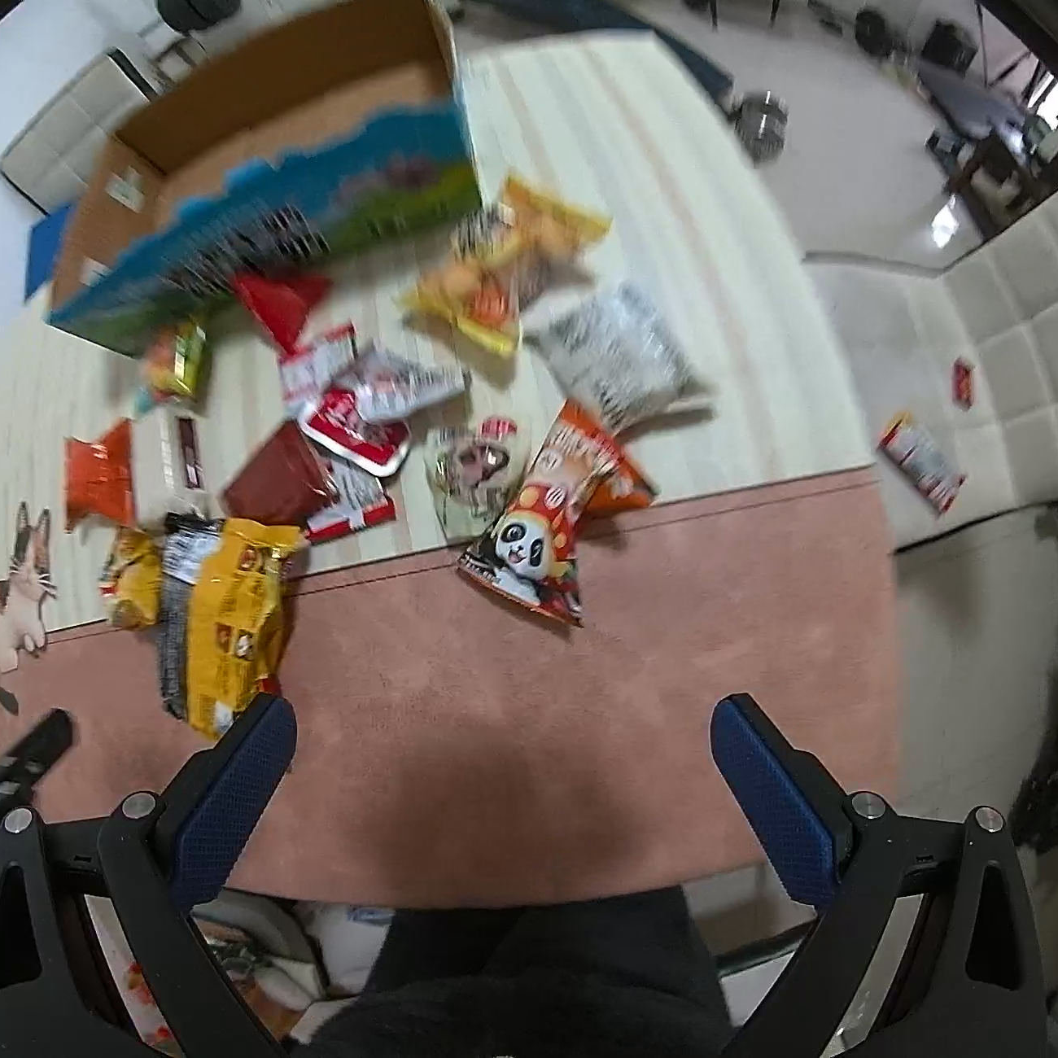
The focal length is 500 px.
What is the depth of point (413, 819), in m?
0.299
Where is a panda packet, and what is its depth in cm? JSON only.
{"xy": [522, 560], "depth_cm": 26.9}
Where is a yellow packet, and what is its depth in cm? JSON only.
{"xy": [237, 637], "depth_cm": 29.2}
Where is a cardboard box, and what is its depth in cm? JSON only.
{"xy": [332, 177], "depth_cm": 21.3}
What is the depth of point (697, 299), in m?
0.269
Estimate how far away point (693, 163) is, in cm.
26.8
